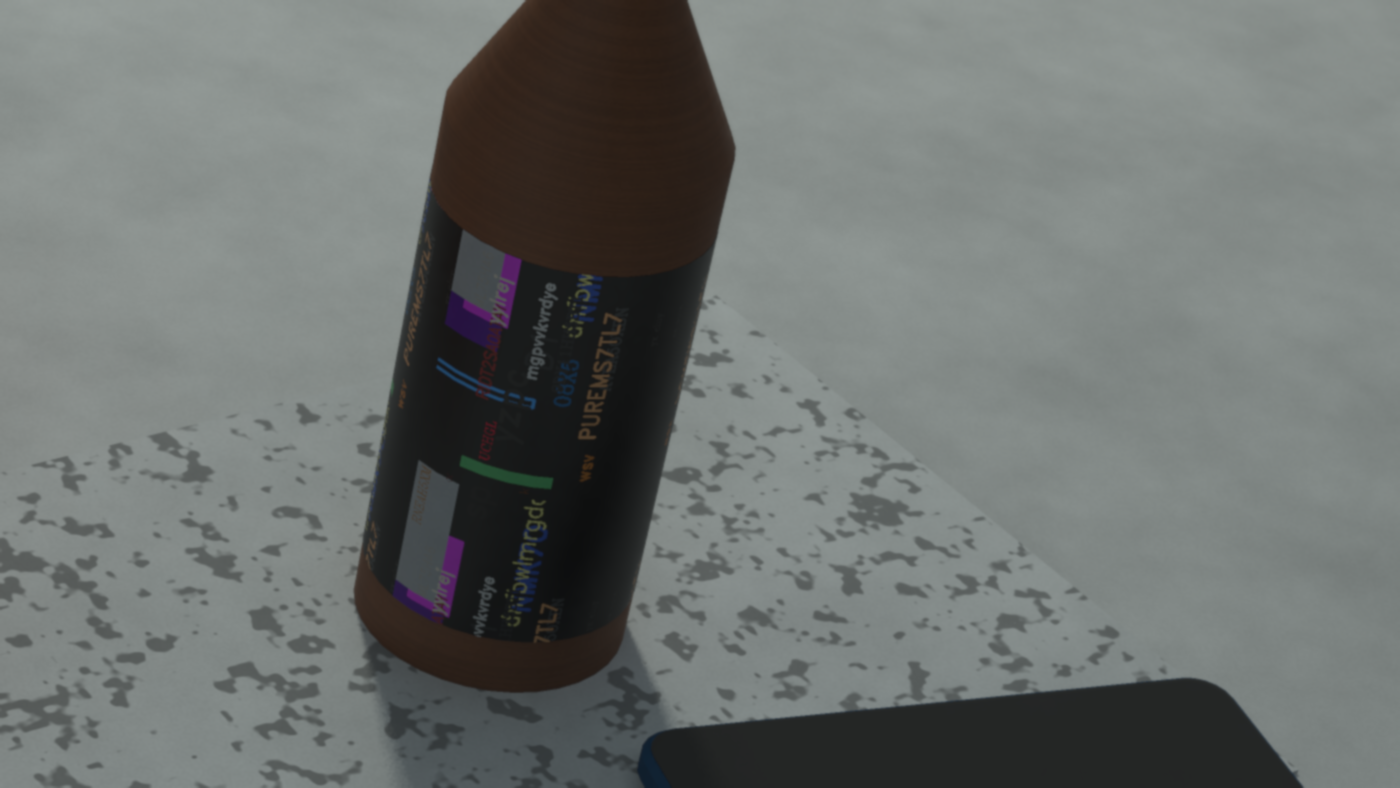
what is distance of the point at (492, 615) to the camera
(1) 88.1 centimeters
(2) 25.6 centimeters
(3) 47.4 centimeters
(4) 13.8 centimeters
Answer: (1) 88.1 centimeters
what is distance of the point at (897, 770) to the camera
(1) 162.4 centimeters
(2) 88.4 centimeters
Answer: (2) 88.4 centimeters
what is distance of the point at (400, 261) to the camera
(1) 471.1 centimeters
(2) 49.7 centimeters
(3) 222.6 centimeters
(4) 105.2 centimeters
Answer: (4) 105.2 centimeters
